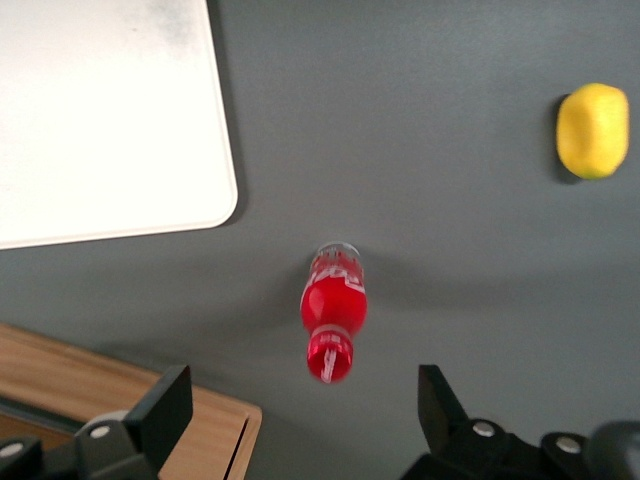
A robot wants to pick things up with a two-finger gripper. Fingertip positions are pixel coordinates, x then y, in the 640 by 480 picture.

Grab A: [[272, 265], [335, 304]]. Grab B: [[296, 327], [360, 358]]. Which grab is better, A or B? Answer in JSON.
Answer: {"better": "B", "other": "finger_hits_object"}

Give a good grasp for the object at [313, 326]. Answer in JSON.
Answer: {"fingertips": [[274, 329], [386, 334]]}

